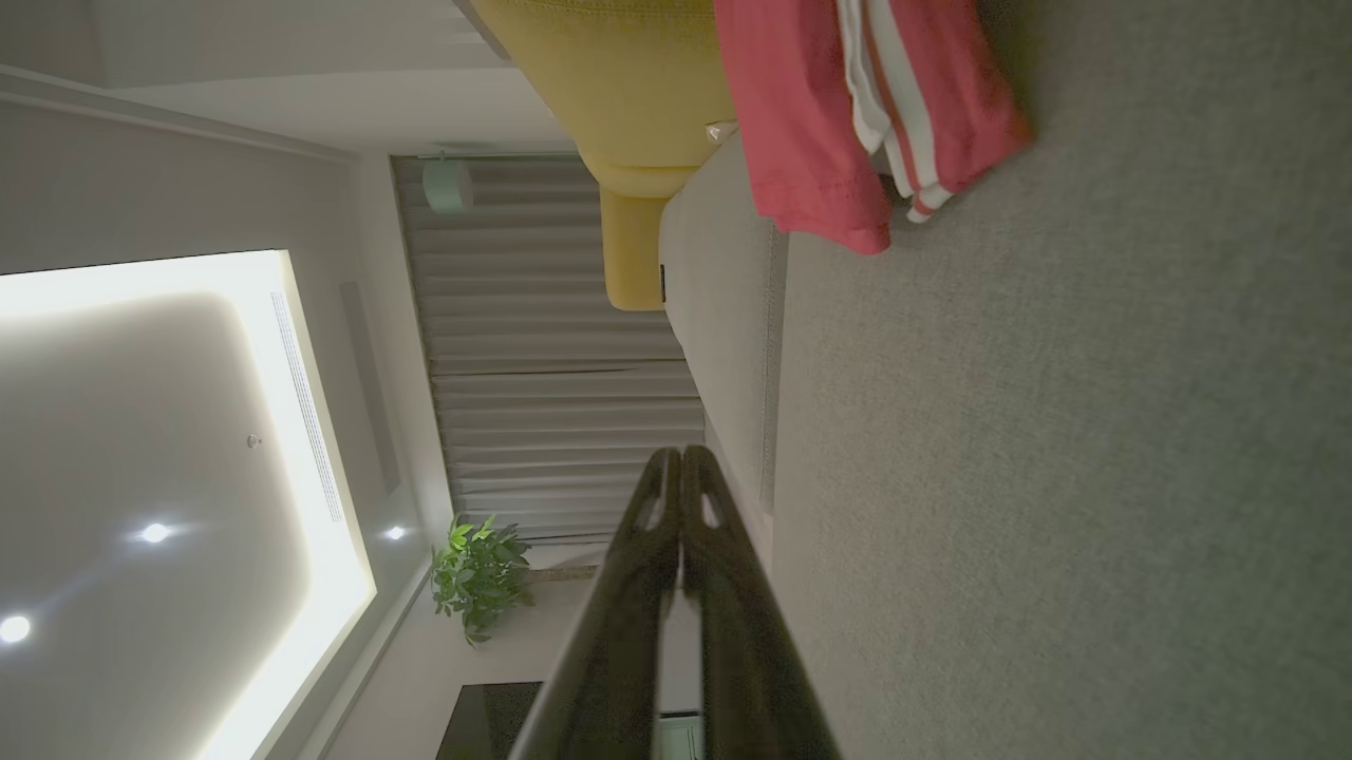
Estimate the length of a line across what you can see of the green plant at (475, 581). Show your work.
Real size ≈ 59.2 cm
Endpoints: (434, 586), (525, 577)
Size in pixels = √((525 − 434)² + (586 − 577)²) = 91 px
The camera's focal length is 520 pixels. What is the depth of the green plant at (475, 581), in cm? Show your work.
Depth = focal length × real size / size in pixels = 520 × 59.2 / 91 = 338.3 cm
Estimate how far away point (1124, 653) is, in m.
0.123
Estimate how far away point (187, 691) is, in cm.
204.4
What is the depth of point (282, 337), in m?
2.713
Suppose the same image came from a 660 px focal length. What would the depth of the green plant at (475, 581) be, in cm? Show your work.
Depth = focal length × real size / size in pixels = 660 × 59.2 / 91 = 429.4 cm
